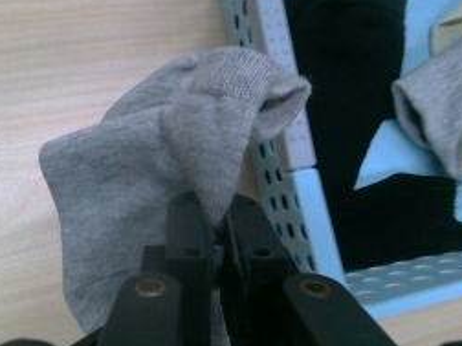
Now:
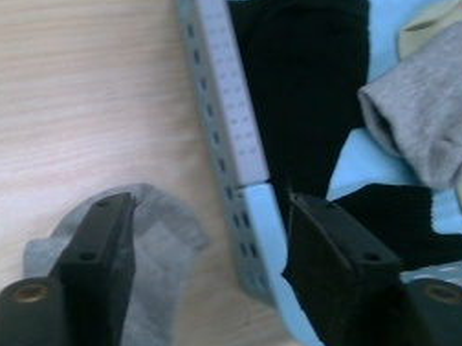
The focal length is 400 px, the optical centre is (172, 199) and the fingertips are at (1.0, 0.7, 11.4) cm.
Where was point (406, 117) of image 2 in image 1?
[437, 110]
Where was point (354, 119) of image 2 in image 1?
[386, 111]
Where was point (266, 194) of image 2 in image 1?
[313, 179]
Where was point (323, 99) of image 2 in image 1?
[358, 91]
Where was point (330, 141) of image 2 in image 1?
[362, 132]
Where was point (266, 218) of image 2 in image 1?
[313, 201]
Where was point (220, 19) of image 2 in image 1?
[277, 14]
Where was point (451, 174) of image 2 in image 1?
out of view
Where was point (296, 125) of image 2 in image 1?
[331, 115]
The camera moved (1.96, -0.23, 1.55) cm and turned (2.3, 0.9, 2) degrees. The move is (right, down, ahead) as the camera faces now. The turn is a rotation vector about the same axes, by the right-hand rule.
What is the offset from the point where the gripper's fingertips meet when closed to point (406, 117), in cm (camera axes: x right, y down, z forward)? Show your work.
Match in image 1: (437, 110)
Lens distortion: small
With the camera's turn undone = (437, 110) rotated by (-2.3, -0.9, -2) degrees = (423, 119)
Disparity in x = 423 - 406 = 17 px
Pixels from centre = 423 - 172 = 251 px
Depth = (focal length * move right - pixels from centre * move ahead) / disparity = (400 * 1.96 - 251 * 1.55) / 17 = (784 - 389.05) / 17 = 394.95 / 17 = 23.2 cm
Right of the camera ≈ 13.7 cm
Down from the camera ≈ -4.9 cm
From the fingertips = (right, down, depth) - fingertips = (13.7, -4.9, 23.2) - (1.0, 0.7, 11.4) = (12.7, -5.6, 11.8) cm
Would closing now pinch that exact spot? no
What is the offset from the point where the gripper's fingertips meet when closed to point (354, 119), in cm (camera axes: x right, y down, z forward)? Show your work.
Match in image 1: (386, 111)
Lens distortion: small
With the camera's turn undone = (386, 111) rotated by (-2.3, -0.9, -2) degrees = (373, 121)
Disparity in x = 373 - 354 = 19 px
Pixels from centre = 373 - 172 = 201 px
Depth = (focal length * move right - pixels from centre * move ahead) / disparity = (400 * 1.96 - 201 * 1.55) / 19 = (784 - 311.55) / 19 = 472.45 / 19 = 24.9 cm
Right of the camera = (x - centre x) * depth / focal length = (354 - 172) * 24.9 / 400 = 11.3 cm
Down from the camera = (y - centre y) * depth / focal length = (119 - 199) * 24.9 / 400 = -5.0 cm
From the fingertips = (right, down, depth) - fingertips = (11.3, -5.0, 24.9) - (1.0, 0.7, 11.4) = (10.3, -5.7, 13.5) cm
Would closing now pinch that exact spot? no
